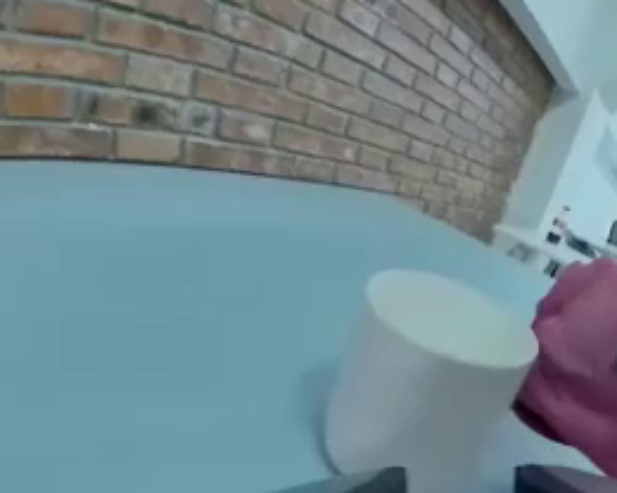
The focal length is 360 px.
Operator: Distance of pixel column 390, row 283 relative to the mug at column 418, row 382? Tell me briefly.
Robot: They're about 4.8cm apart.
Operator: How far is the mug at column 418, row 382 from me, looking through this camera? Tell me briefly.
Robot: Around 12.3cm.
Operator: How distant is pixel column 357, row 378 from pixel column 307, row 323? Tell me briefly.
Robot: Around 15.8cm, point to point.
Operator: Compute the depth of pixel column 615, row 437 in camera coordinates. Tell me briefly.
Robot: Pixel column 615, row 437 sits about 12.1cm away.
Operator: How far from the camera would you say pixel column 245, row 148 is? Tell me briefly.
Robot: The camera is 74.2cm from pixel column 245, row 148.
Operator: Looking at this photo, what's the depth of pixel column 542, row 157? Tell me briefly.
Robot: About 134.0cm from the camera.
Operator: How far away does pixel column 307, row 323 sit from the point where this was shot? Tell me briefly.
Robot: Roughly 30.2cm from the viewpoint.
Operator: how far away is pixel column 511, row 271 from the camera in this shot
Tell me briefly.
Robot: About 59.1cm.
